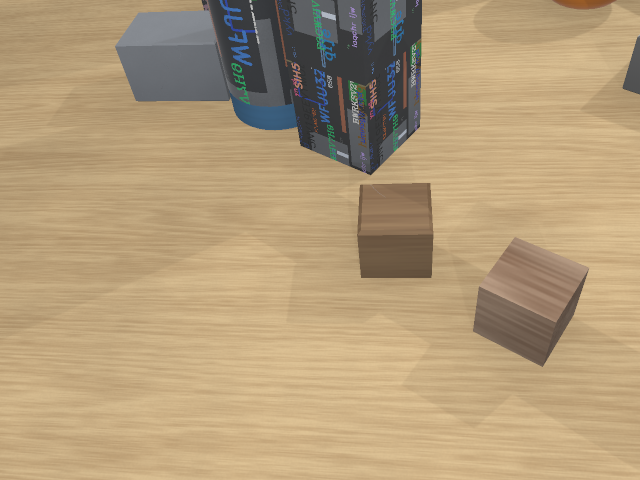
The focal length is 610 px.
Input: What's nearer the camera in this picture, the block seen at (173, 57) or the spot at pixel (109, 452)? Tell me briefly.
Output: That would be the spot at pixel (109, 452).
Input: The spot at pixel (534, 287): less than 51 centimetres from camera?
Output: yes
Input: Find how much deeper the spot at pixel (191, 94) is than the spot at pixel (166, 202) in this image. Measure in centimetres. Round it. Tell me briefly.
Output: 5 centimetres.
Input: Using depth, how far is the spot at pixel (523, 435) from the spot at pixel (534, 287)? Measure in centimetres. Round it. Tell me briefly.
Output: 5 centimetres
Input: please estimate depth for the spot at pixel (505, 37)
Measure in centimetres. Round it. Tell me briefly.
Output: The spot at pixel (505, 37) sits about 36 centimetres away.
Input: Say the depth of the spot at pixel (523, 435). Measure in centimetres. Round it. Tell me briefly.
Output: It's roughly 20 centimetres from the lens.
